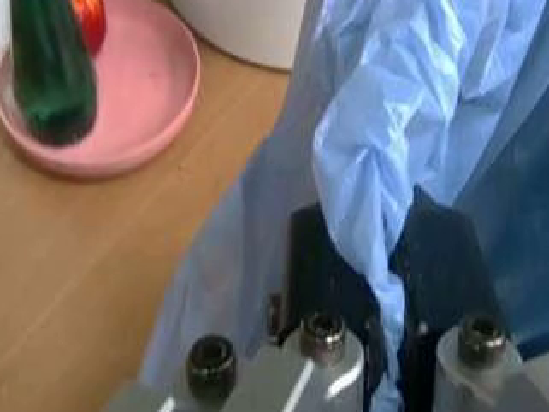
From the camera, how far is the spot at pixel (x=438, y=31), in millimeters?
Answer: 108 mm
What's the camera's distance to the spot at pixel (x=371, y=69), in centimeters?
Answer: 10.3 cm
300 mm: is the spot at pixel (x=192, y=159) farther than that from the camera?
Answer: yes
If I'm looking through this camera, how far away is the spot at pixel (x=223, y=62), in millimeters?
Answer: 689 mm
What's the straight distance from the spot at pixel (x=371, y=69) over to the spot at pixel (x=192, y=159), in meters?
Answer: 0.521 m
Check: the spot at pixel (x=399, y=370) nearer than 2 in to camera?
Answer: no
